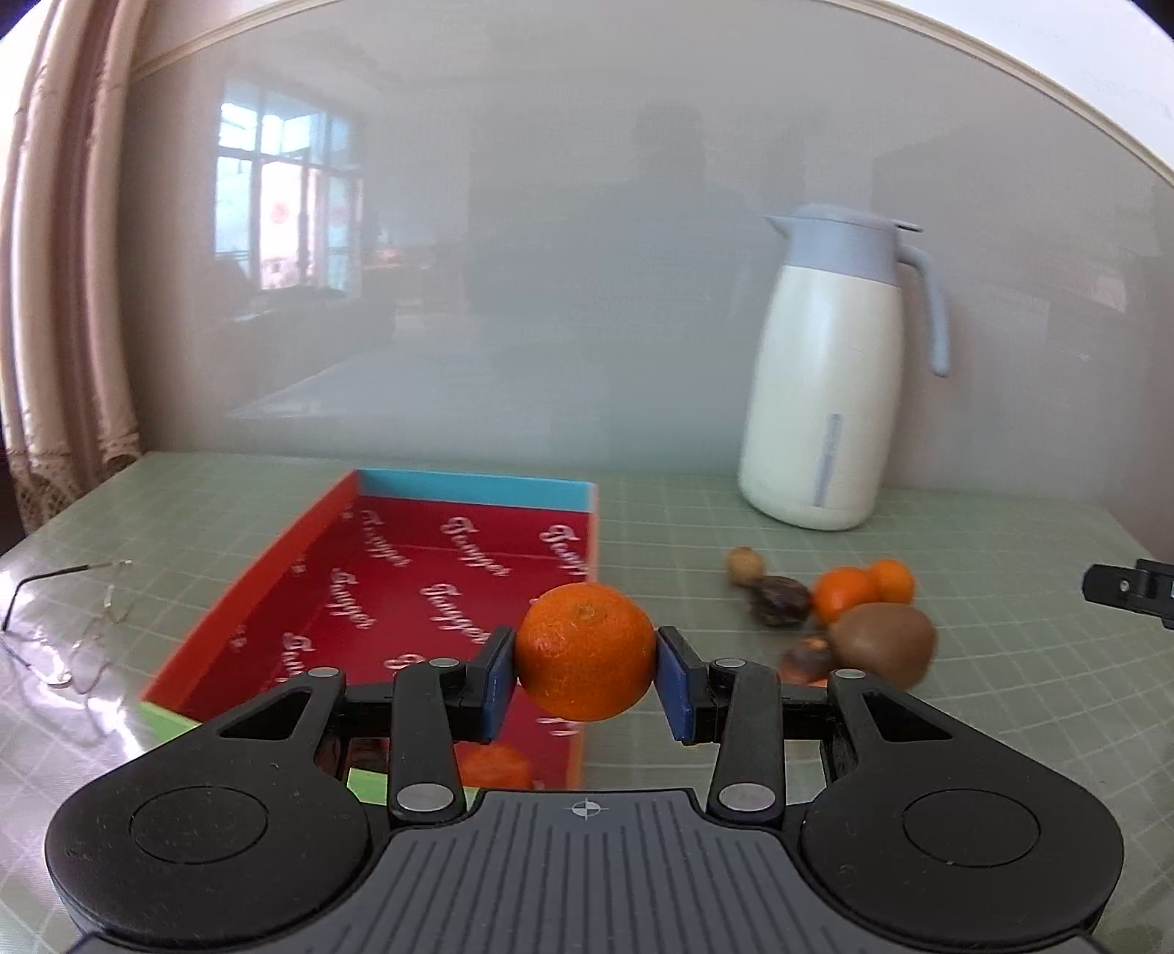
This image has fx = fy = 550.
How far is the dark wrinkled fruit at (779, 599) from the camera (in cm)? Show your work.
True span ≈ 3.0 cm
Endpoints: (779, 576), (779, 627)
Apparent span = 627 − 576 = 51 px
Distance = focal length × true span ÷ apparent span = 550 × 3.0 ÷ 51 = 32.4 cm
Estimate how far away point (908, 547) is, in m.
0.403
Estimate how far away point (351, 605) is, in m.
0.304
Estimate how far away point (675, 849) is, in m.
0.052
